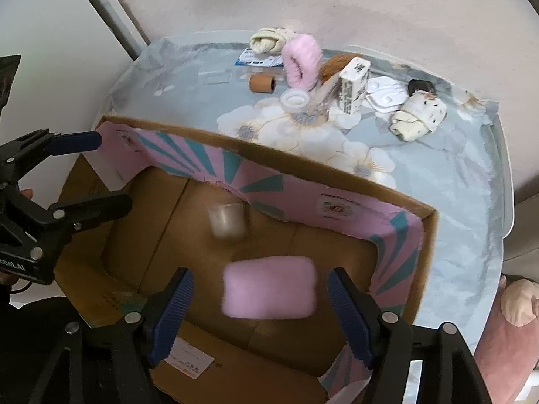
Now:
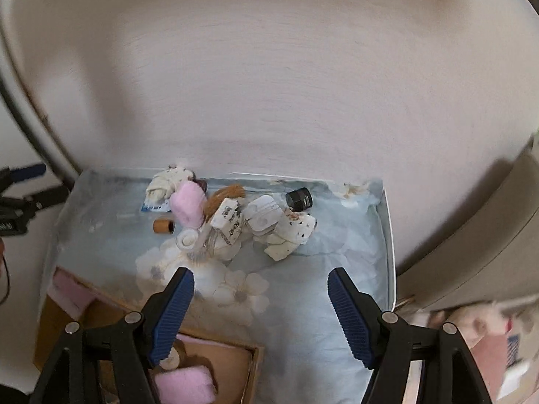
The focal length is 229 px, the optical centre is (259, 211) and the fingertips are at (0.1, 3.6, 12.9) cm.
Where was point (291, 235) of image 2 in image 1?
[424, 115]
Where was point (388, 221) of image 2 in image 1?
[504, 143]
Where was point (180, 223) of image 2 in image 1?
[287, 82]
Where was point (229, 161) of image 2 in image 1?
[352, 31]
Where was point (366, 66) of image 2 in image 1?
out of view
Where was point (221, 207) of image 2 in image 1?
[352, 63]
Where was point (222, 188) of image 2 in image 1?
[344, 54]
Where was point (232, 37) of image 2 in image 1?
out of view
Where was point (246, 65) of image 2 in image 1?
out of view
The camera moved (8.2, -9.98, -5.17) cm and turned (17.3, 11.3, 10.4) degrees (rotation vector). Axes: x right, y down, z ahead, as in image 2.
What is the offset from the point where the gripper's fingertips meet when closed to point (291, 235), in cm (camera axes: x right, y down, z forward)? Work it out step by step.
Same point in image 1: (424, 115)
Lens distortion: too large to triangulate
Depth by eye ≈ 32.8 cm
Right of the camera = (x - centre x) * depth / focal length = (291 - 259) * 32.8 / 229 = 4.6 cm
Down from the camera = (y - centre y) * depth / focal length = (235 - 211) * 32.8 / 229 = 3.4 cm
Offset = (right, down, depth) - fingertips = (4.6, 3.4, 32.8) - (0.1, 3.6, 12.9) = (4.5, -0.2, 19.9) cm
Would closing now pinch that exact spot? no
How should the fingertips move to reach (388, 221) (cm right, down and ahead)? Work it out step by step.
Same point in image 1: (504, 143)
Lens distortion: too large to triangulate
Depth by eye ≈ 28.5 cm
Right of the camera ≈ 18.2 cm
Down from the camera ≈ 1.5 cm
Offset = (right, down, depth) - fingertips = (18.2, 1.5, 28.5) - (0.1, 3.6, 12.9) = (18.1, -2.1, 15.6) cm
Would closing now pinch that exact spot? no
